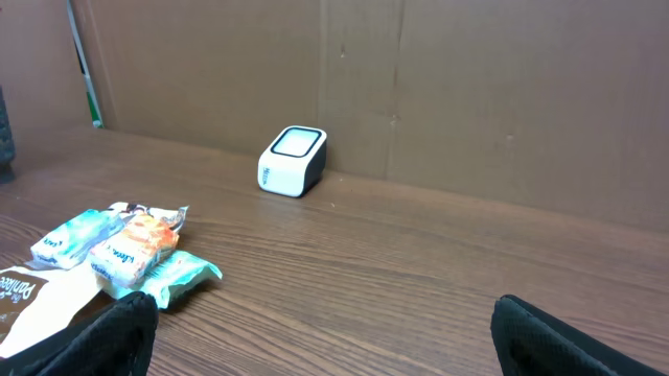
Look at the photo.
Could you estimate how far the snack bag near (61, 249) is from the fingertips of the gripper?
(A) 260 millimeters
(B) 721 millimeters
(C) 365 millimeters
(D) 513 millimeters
C
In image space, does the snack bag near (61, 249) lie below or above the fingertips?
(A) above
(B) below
A
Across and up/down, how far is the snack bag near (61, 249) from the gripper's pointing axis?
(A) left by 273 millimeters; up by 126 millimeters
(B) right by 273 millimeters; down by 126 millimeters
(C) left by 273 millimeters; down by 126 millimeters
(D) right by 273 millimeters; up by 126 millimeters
C
